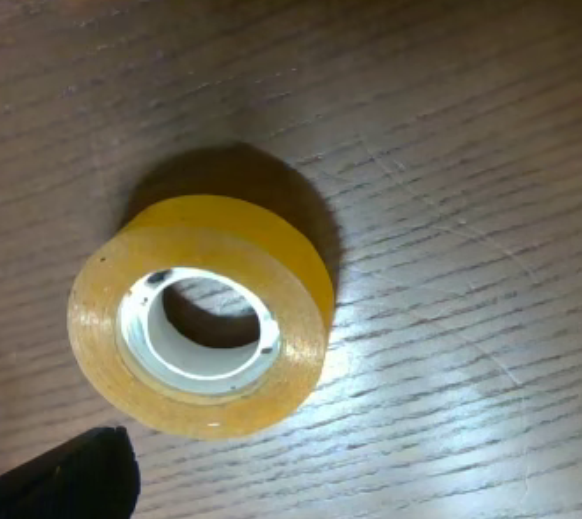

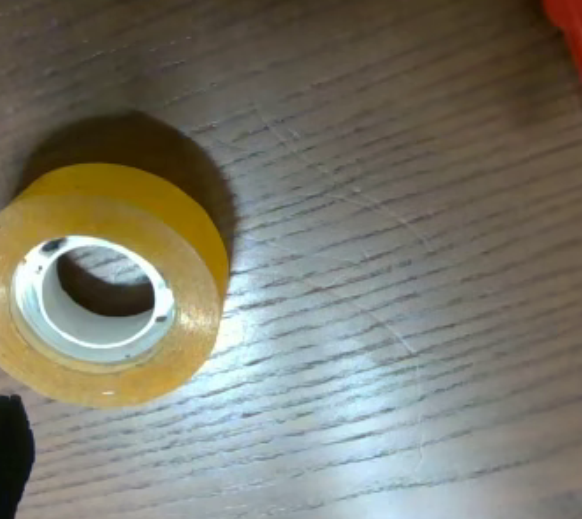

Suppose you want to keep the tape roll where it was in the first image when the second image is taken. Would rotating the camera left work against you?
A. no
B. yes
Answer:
A
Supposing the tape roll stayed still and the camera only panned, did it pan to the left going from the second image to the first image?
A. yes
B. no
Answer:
A
